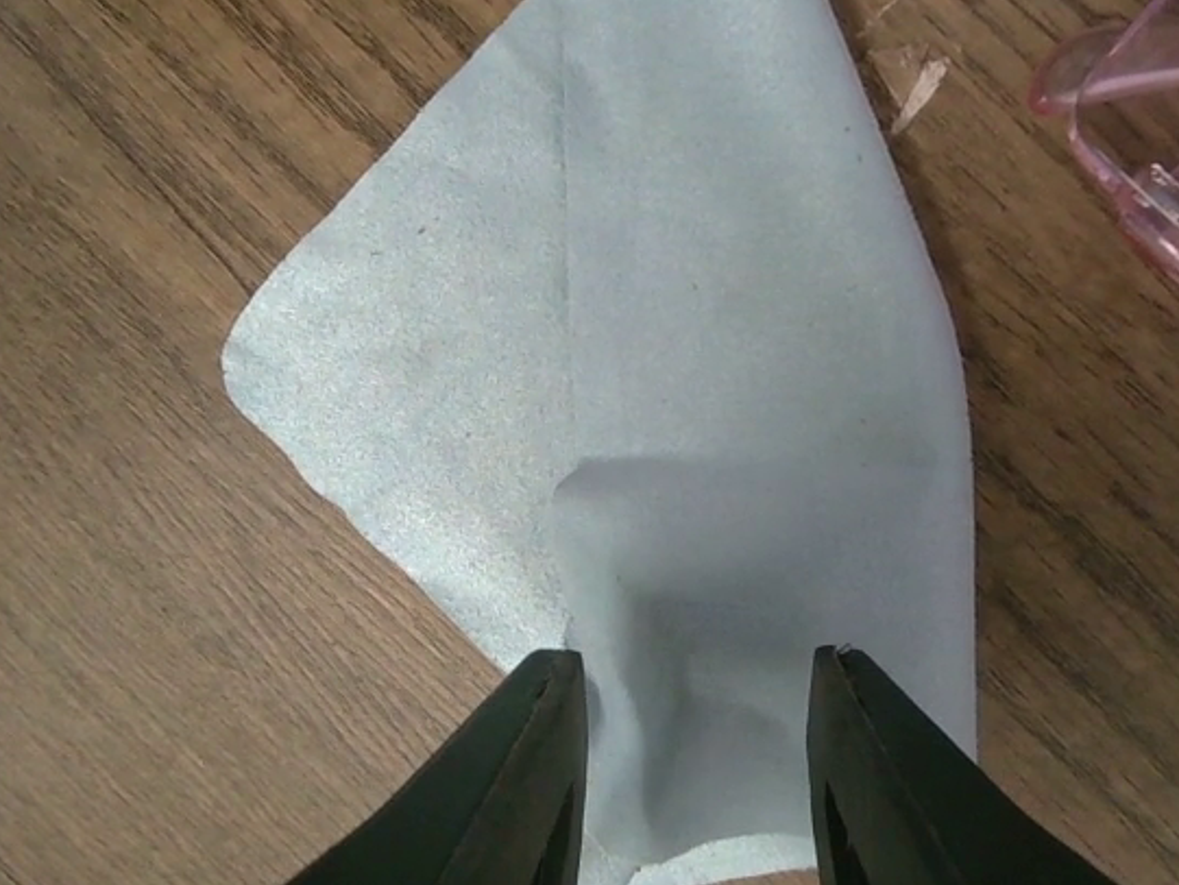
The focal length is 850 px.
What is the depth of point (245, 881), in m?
0.131
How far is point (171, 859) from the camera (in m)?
0.132
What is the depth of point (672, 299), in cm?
11.3
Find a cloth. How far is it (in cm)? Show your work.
Location: (611, 354)
Endpoints: (475, 58), (790, 868)
Span in the image = √((790 − 475)² + (868 − 58)²) = 869 px
Real span ≈ 12.2 cm
Distance from the camera = focal length × real span / span in the image = 850 × 12.2 / 869 = 11.9 cm
